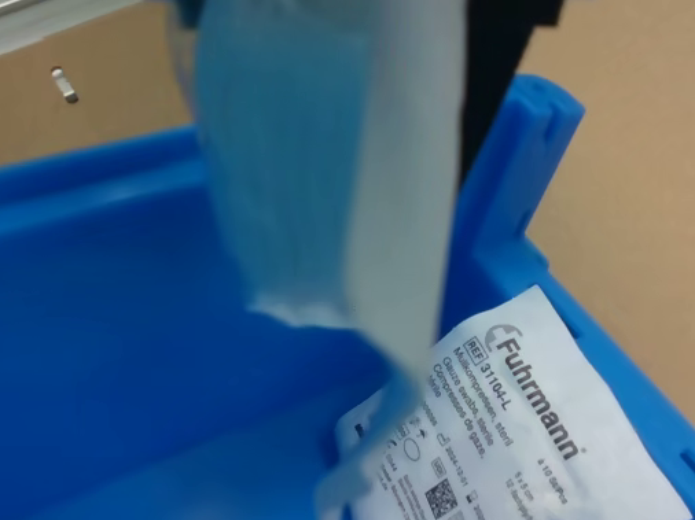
**Question:** Compute the depth of pixel [491, 279] in camera coordinates. Give it in inches.
**Answer:** 10.1 inches

**Question:** Could you work out the distance between pixel [499, 506] and pixel [591, 321]? Give it in inches.
**Answer:** 2.4 inches

**Question:** Tell me the distance between pixel [491, 279] and pixel [199, 364]. Give it in inches.
**Answer:** 3.5 inches

**Question:** Verify: pixel [199, 364] has smaller depth from the camera than pixel [194, 467]. Return a boolean.
**Answer:** true

**Question:** How far is pixel [525, 179] located from pixel [153, 314]? Give it in inches.
**Answer:** 4.4 inches

**Question:** For pixel [525, 179] and pixel [153, 314], whose distance to the camera is larger?
**Answer:** pixel [525, 179]

**Question:** Tell me the distance from the viewpoint to pixel [499, 506]. Give it in inches.
**Answer:** 8.8 inches

